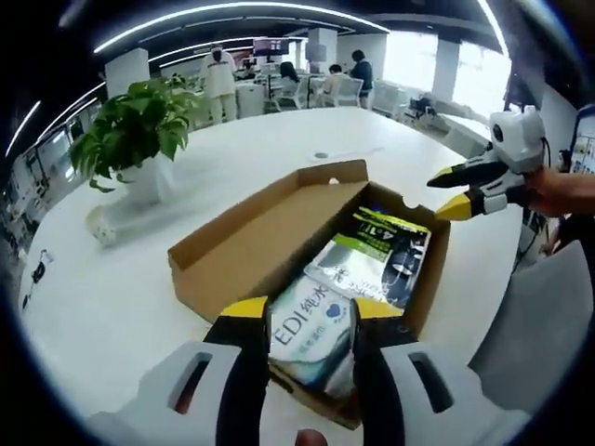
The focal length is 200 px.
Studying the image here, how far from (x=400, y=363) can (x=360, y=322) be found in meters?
0.033

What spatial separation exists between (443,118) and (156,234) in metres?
2.635

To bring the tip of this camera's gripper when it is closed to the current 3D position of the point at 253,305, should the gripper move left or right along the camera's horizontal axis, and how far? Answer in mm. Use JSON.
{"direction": "left", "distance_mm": 25}

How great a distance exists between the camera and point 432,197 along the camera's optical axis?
0.432 meters

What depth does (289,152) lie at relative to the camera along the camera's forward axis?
1.883 feet

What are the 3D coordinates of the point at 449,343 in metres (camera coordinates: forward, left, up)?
(0.182, -0.209, -0.186)

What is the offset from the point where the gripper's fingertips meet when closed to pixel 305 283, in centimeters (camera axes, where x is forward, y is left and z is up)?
(8.1, -0.2, -2.3)

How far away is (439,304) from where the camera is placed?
232 mm

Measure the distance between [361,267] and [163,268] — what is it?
316 millimetres

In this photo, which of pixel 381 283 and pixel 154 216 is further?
pixel 154 216

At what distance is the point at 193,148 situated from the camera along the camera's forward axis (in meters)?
0.636

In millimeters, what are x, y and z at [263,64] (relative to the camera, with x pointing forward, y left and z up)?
(2627, 736, 2624)

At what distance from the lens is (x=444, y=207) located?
190mm

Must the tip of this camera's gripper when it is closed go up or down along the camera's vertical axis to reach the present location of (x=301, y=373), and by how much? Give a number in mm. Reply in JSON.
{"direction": "down", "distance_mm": 97}

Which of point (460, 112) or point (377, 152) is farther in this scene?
point (460, 112)

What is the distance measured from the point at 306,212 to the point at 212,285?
6.47 inches

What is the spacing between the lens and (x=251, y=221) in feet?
1.086

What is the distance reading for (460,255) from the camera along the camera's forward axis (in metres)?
0.297

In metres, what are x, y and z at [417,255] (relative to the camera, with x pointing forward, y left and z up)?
(0.224, -0.145, -0.051)

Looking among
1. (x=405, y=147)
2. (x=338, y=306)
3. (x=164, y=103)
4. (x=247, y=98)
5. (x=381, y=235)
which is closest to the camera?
(x=338, y=306)

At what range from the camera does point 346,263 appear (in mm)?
221

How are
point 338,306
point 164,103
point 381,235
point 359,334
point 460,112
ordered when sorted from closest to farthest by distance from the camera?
point 359,334 → point 338,306 → point 381,235 → point 164,103 → point 460,112

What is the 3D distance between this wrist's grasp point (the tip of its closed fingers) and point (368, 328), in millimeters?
58

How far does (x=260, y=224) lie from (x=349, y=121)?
79.1cm

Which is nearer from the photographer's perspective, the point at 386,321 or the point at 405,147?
the point at 386,321

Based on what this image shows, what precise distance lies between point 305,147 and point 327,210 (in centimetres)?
40.1

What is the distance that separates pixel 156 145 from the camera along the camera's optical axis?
1.031 ft
